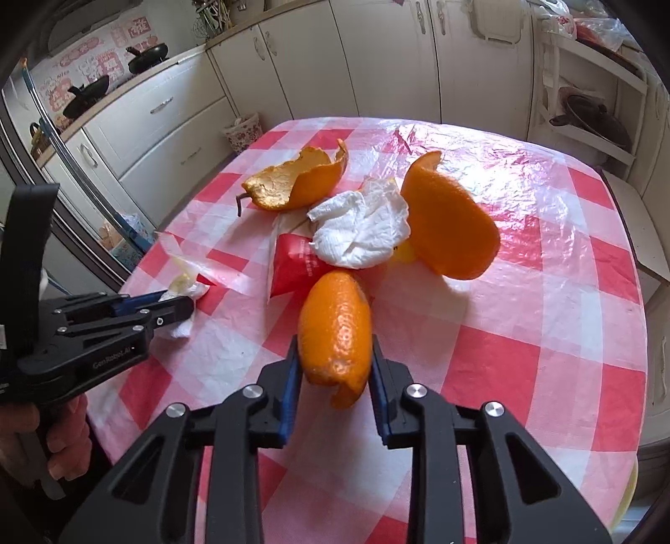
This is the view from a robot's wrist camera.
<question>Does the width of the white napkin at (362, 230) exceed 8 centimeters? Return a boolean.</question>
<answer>false</answer>
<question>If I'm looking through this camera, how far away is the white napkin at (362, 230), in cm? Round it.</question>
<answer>I'd say 15 centimeters.</answer>
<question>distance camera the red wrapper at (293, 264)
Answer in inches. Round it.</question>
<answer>The red wrapper at (293, 264) sits about 6 inches away.</answer>
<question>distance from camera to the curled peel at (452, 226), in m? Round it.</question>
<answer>About 0.13 meters.</answer>
